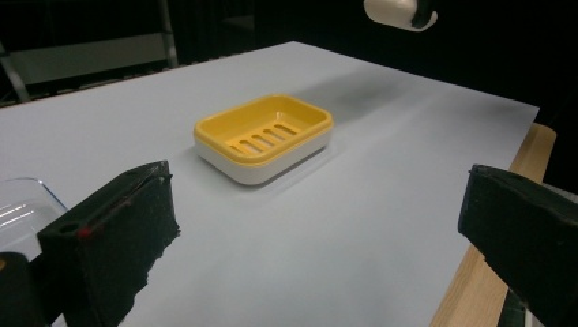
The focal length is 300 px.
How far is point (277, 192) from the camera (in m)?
0.27
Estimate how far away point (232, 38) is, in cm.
201.9
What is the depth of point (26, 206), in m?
0.23
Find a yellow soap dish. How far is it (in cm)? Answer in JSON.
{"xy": [255, 139], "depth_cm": 32.3}
